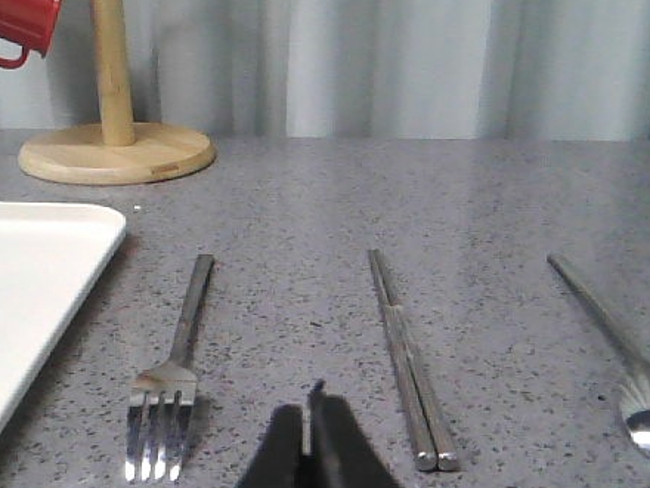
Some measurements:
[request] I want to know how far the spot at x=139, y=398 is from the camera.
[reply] Around 261mm.
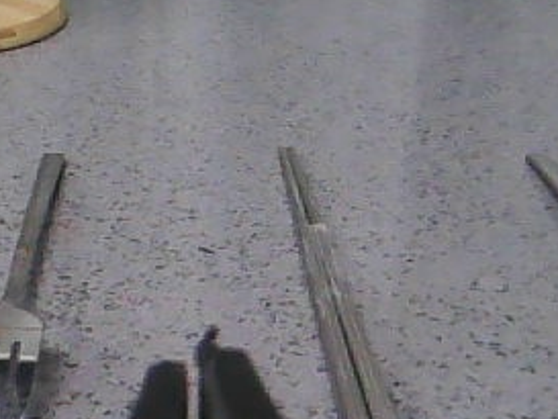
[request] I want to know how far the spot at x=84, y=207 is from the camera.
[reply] Around 368mm.
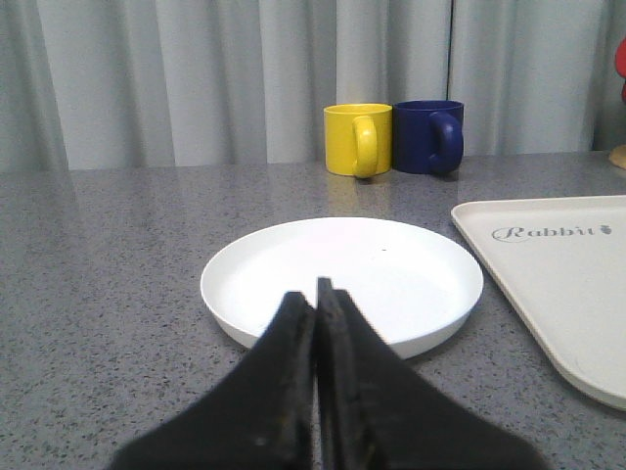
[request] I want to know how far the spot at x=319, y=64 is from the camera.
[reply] Around 667mm.
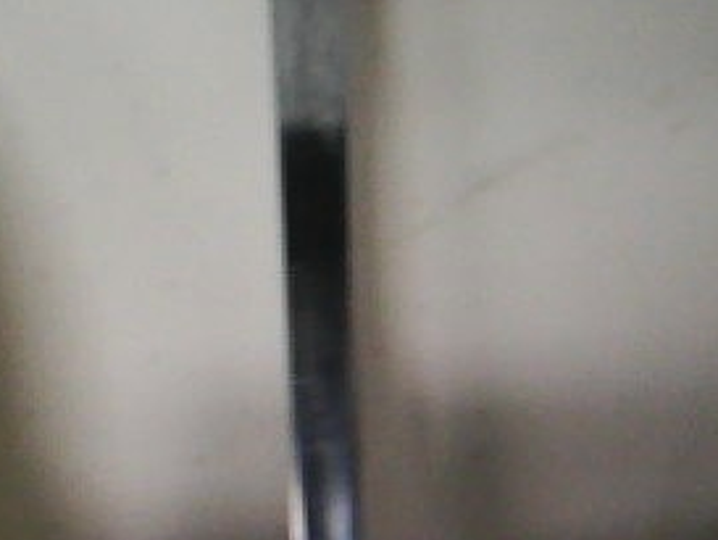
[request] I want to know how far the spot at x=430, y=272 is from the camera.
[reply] Around 126mm.
